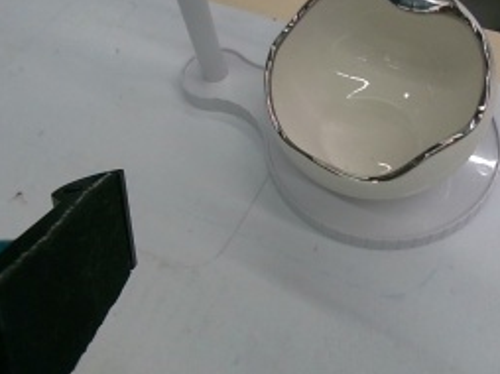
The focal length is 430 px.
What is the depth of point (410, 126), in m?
0.298
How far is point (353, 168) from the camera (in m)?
0.296
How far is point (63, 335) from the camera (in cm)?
6.8
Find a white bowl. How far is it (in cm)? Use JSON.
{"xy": [378, 79], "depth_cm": 29.8}
